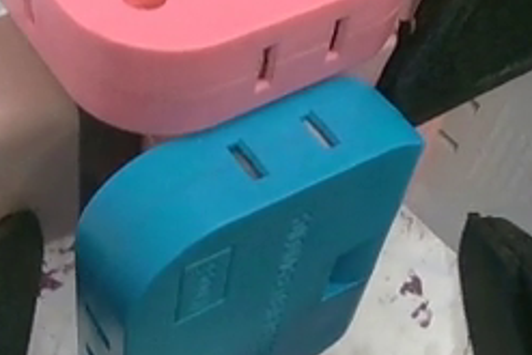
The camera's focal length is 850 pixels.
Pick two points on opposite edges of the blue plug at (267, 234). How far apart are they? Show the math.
True size ~ 6.0 cm
Endpoints: (81, 339), (421, 148)
Size in the image = sqrt((421 - 81)**2 + (339 - 148)**2) = 390 px
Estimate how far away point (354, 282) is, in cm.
15.2
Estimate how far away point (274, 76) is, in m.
0.119
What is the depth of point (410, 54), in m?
0.138
